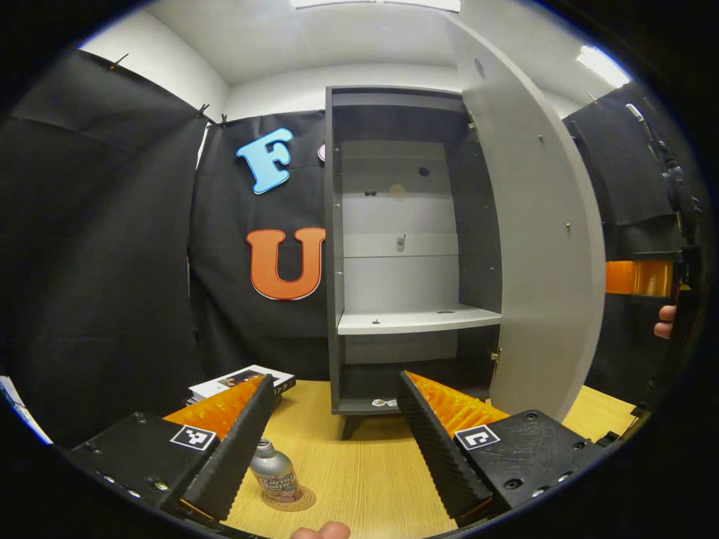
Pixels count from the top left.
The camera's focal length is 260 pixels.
Operator: Estimate the distance from the camera to the bare white shelf seen at (419, 320).
Robot: roughly 48.5 cm
Operator: Am I right that the grey cabinet seen at (409, 249) is closer to the camera than the spot at (278, 138), or not? Yes or no?
Robot: yes
Operator: Estimate how far from the lens the spot at (129, 319) is.
Robot: roughly 56.1 cm
Operator: Estimate how far from the lens the spot at (300, 435) is.
Robot: roughly 48.1 cm
Operator: The spot at (541, 368) further away than the spot at (410, 271)? Yes or no?
Robot: no
